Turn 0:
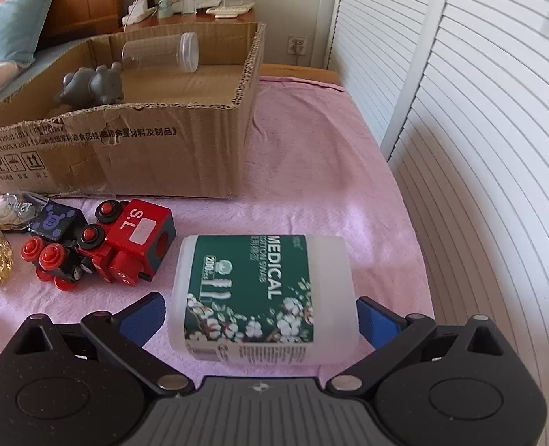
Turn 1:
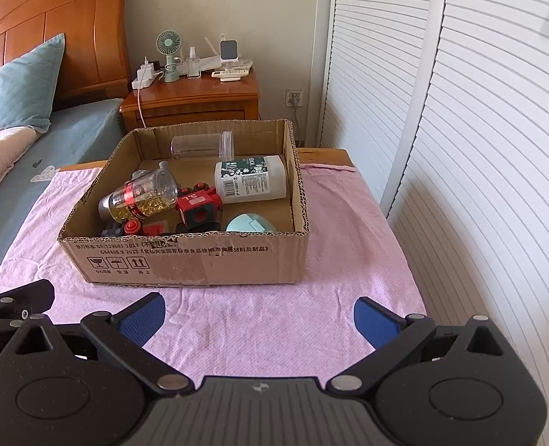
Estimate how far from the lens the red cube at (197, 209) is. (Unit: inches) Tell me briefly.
Around 12.3 in.
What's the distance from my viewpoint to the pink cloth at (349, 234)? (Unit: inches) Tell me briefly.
It's 14.1 in away.
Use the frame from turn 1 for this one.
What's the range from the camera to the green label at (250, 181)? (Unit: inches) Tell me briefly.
Maybe 13.2 in.
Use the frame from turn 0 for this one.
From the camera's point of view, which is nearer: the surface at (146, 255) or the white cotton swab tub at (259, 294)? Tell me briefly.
Looks like the white cotton swab tub at (259, 294).
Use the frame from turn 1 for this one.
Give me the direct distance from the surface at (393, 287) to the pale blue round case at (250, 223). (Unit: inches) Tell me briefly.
Roughly 6.7 in.
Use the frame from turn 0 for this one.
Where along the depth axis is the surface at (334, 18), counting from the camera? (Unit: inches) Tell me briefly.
It's about 38.6 in away.
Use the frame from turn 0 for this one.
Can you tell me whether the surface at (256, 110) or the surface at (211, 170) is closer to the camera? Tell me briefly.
The closer one is the surface at (211, 170).
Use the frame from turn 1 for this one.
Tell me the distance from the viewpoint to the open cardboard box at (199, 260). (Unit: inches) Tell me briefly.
Looks like 10.4 in.
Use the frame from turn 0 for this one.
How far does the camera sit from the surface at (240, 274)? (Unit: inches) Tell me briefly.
Estimated at 5.1 in.
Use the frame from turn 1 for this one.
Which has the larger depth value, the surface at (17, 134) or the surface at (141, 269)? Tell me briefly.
The surface at (17, 134) is the more distant one.
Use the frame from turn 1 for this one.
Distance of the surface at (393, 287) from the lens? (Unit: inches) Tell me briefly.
11.7 in.
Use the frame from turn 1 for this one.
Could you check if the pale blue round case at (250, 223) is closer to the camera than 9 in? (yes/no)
No
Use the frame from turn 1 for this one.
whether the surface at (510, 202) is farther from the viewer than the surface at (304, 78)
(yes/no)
No
